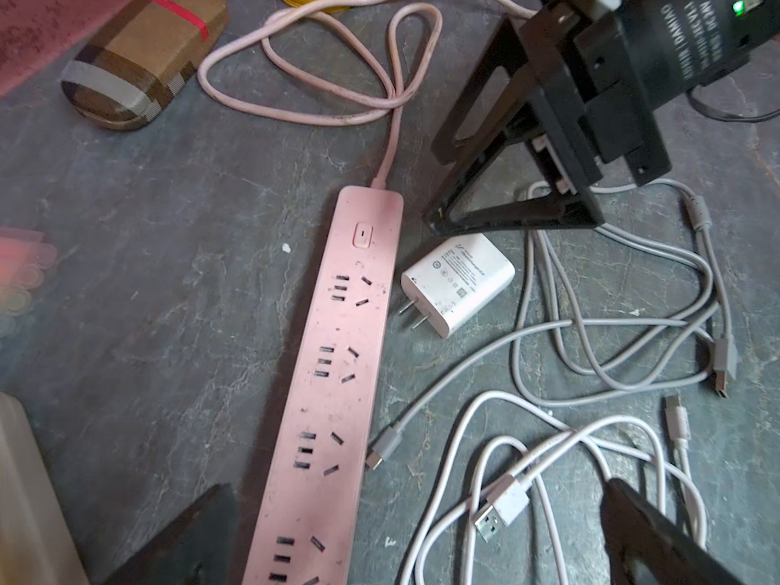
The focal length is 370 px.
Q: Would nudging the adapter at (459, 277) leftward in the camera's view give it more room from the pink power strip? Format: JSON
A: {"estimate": "no"}
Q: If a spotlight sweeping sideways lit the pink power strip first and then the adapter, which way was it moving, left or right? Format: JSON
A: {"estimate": "right"}
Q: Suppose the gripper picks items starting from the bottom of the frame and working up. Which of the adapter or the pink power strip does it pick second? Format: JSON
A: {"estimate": "the adapter"}
